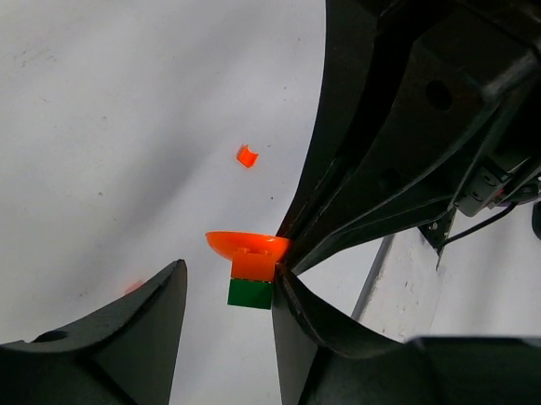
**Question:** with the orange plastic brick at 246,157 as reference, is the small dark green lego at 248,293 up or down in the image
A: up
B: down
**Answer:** B

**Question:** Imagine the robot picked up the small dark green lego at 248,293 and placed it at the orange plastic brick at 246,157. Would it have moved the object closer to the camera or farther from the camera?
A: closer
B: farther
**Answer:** B

